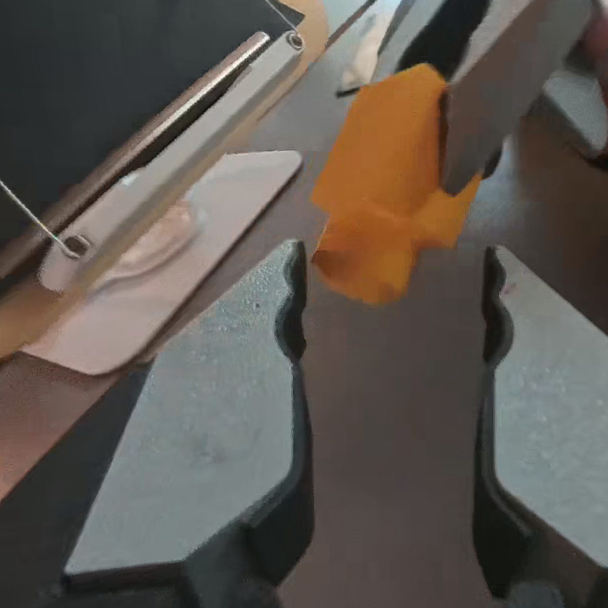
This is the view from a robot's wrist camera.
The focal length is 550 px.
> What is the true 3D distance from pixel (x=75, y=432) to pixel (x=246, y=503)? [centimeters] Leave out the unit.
3.0
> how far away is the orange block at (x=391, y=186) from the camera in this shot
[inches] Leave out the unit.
5.2
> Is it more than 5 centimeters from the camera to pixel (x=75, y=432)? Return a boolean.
True
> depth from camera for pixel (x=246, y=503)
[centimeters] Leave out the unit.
7.2
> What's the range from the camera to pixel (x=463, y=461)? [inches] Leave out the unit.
7.9
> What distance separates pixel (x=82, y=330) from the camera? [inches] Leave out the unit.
15.9
